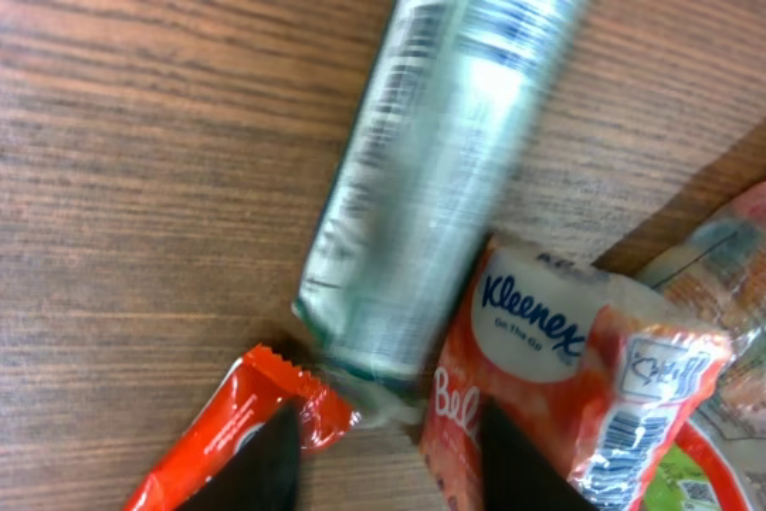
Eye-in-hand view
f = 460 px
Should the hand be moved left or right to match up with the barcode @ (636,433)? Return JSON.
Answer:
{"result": "right"}
